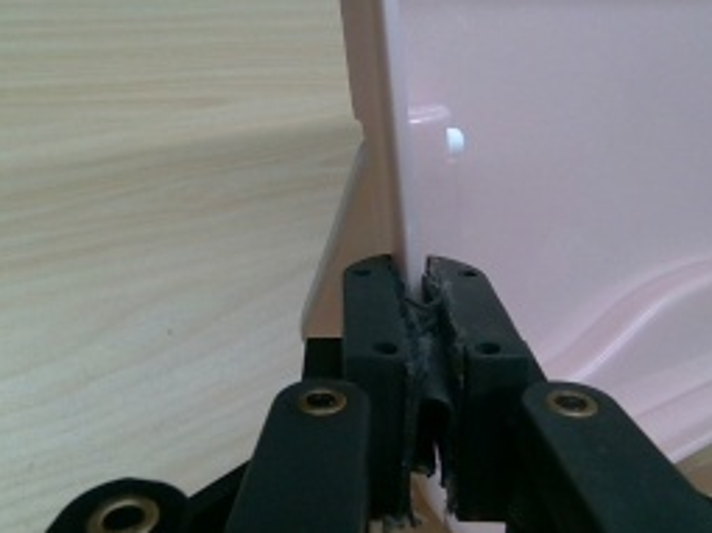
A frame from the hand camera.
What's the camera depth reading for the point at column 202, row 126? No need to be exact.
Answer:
0.33 meters
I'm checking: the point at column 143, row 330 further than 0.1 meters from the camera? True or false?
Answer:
true
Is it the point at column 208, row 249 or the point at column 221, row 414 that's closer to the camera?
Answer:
the point at column 221, row 414
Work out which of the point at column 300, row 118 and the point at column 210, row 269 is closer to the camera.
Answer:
the point at column 210, row 269
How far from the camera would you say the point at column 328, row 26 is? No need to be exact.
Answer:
0.41 meters
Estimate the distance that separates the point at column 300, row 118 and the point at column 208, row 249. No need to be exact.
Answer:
0.11 meters
